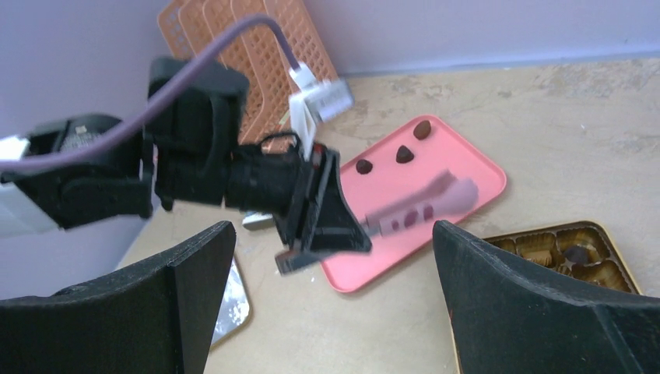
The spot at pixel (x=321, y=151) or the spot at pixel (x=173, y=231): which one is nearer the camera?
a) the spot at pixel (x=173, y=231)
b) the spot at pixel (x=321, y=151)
b
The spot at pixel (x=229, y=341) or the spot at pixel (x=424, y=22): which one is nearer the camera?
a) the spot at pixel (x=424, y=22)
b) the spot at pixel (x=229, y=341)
b
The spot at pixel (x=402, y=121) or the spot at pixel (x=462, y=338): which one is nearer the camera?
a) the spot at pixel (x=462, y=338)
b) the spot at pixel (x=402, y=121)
a
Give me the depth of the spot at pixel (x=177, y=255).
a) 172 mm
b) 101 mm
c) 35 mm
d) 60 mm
b
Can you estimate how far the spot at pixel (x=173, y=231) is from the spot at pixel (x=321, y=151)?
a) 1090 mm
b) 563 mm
b
